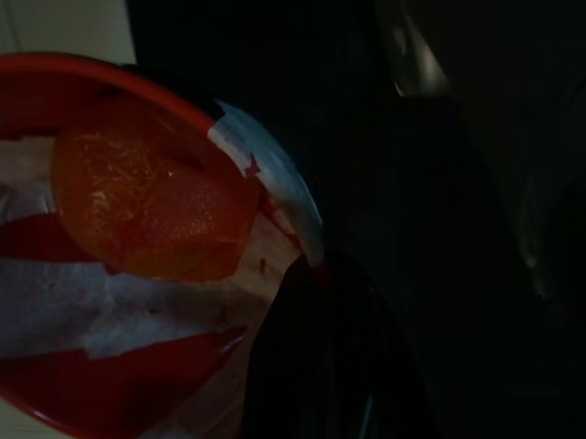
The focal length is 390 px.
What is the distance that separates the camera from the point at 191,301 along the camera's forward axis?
15.5cm

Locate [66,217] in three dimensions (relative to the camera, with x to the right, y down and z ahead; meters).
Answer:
(-0.084, -0.001, 0.142)

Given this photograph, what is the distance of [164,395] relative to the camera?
0.149m

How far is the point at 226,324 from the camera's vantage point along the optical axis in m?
0.152

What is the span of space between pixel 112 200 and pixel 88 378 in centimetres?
7.1

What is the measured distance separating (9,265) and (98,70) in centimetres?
11.1

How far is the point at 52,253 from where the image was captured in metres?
0.151

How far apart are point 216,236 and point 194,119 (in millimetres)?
69

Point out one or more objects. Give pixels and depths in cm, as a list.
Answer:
- red bowl [41, 372]: 14.2 cm

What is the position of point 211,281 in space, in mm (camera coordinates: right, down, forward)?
(-31, 23, 147)

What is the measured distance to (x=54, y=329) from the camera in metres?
0.148

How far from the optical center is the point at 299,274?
8.4cm

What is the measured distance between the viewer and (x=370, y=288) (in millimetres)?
80

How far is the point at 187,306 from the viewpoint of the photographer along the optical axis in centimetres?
15.5

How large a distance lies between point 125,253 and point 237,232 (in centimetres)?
4.4
